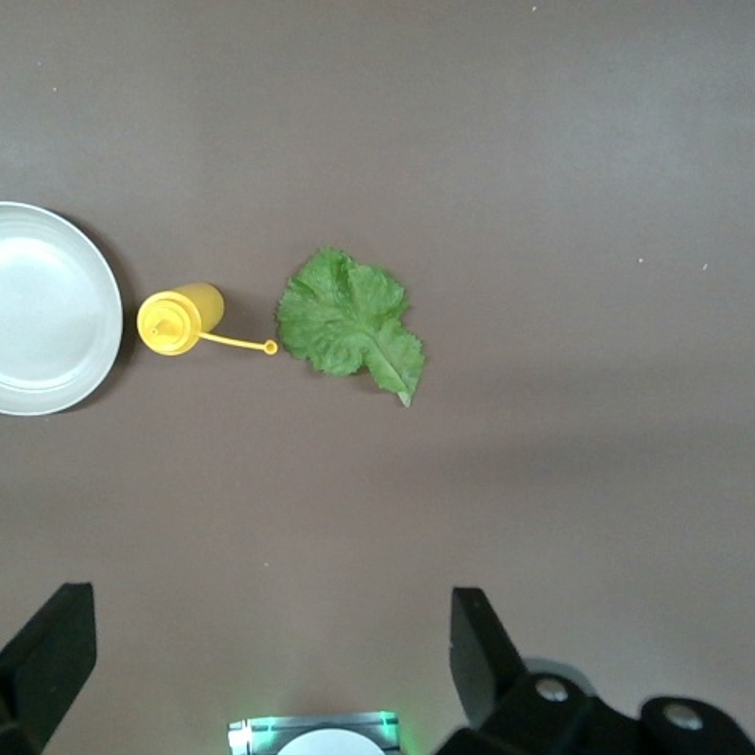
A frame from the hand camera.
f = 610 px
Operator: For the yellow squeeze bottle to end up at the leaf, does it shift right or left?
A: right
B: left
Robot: A
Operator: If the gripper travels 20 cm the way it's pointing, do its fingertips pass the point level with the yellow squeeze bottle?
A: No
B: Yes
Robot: A
